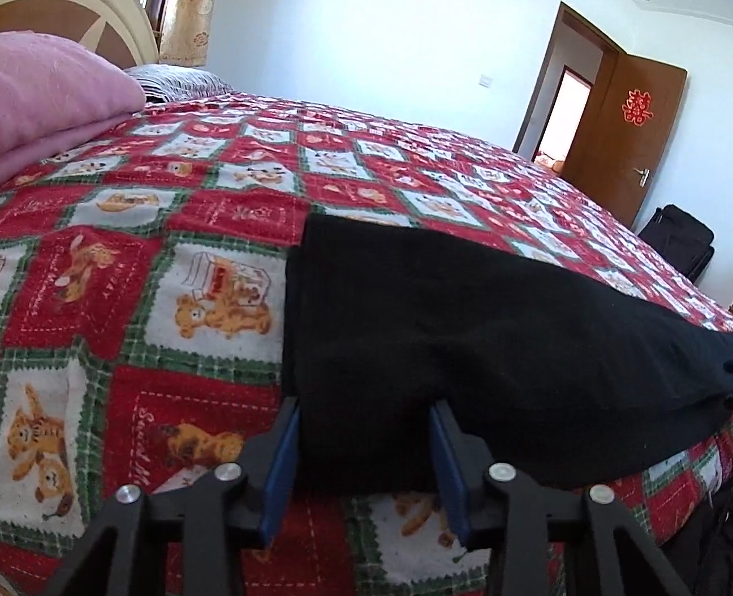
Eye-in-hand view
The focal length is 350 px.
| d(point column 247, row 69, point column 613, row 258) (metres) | 2.314 |
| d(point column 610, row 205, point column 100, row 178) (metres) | 3.232 |
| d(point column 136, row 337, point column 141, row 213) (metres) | 0.111 |
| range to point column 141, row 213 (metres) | 0.196 |
